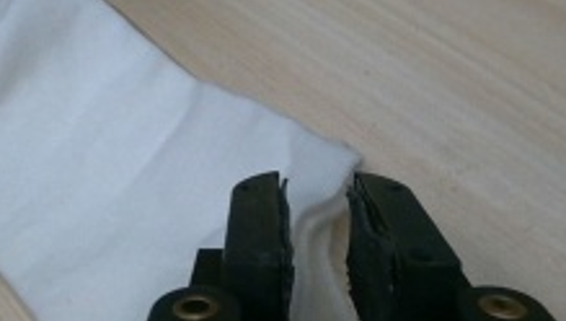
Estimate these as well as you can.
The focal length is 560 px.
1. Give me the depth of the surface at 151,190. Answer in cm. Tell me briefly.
Roughly 16.1 cm from the viewpoint.
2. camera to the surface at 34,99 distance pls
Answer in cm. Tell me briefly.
I'd say 18.1 cm.
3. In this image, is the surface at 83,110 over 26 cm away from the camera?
no
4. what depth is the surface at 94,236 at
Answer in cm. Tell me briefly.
Close to 16.0 cm.
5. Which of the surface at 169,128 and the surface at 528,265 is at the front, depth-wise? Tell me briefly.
The surface at 528,265 is closer to the camera.
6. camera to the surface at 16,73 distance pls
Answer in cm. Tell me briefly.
The depth is 18.3 cm.
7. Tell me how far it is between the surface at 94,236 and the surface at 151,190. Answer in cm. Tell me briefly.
I'd say 2.1 cm.
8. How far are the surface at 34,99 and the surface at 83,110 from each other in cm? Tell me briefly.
About 1.8 cm, straight-line.
